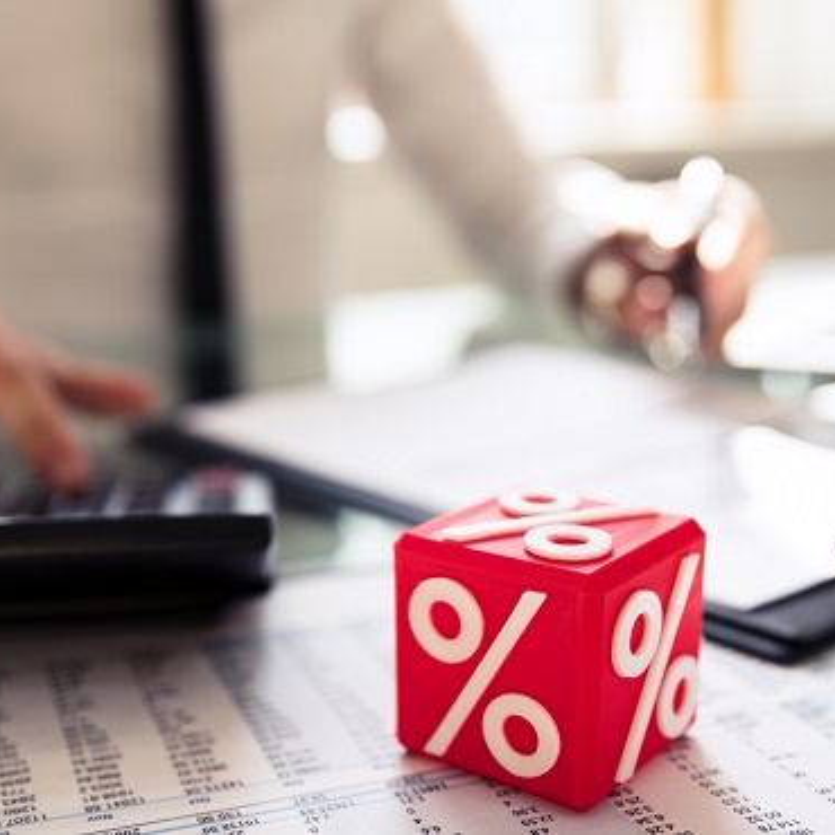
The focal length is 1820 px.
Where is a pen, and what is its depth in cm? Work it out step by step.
Position in the image: (687, 265)
Opposite edges: (671, 368), (700, 156)
Span in pixels = √((700 - 671)² + (368 - 156)²) = 214 px
Actual span ≈ 8.8 cm
Distance = focal length × actual span / span in pixels = 1820 × 8.8 / 214 = 74.8 cm
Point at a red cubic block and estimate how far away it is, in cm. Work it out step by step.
Position in the image: (549, 639)
Opposite edges: (398, 671), (700, 610)
Span in pixels = √((700 - 398)² + (671 - 610)²) = 308 px
Actual span ≈ 6.7 cm
Distance = focal length × actual span / span in pixels = 1820 × 6.7 / 308 = 39.6 cm
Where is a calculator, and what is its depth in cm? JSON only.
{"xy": [12, 551], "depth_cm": 43.5}
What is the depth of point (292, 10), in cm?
99.3
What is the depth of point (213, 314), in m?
0.98
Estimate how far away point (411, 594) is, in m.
0.41
